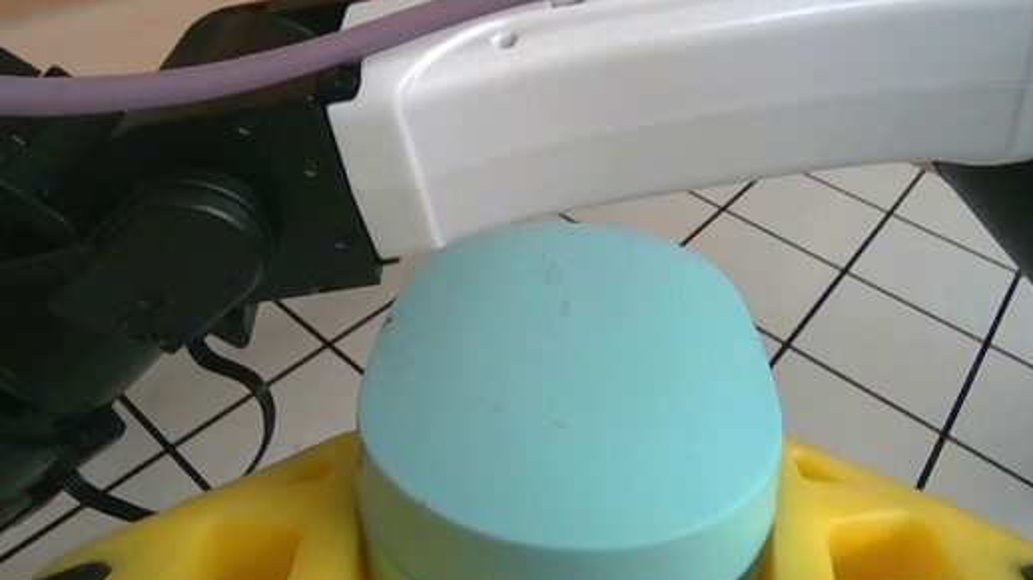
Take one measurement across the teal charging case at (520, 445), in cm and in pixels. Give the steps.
Physical size ≈ 3.6 cm
Opposite edges: (361, 445), (780, 445)
Size in pixels = 780 - 361 = 419 px
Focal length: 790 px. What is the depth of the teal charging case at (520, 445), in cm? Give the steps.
Distance = focal length × physical size / size in pixels = 790 × 3.6 / 419 = 6.8 cm
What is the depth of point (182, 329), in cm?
19.5
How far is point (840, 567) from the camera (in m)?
0.070
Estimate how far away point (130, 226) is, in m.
0.176
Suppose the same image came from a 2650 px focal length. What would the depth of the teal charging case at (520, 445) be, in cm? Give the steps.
Distance = focal length × physical size / size in pixels = 2650 × 3.6 / 419 = 22.8 cm
